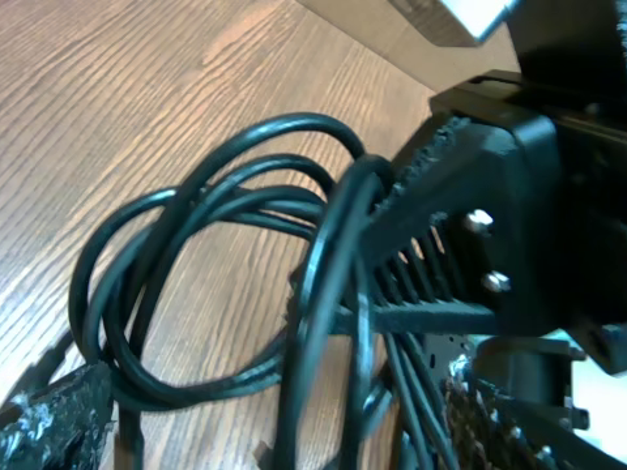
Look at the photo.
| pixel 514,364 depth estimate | 31.1 cm |
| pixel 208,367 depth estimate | 36.5 cm |
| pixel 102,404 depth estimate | 8.8 cm |
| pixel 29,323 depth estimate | 31.7 cm |
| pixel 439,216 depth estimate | 12.2 cm |
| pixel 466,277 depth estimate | 13.5 cm |
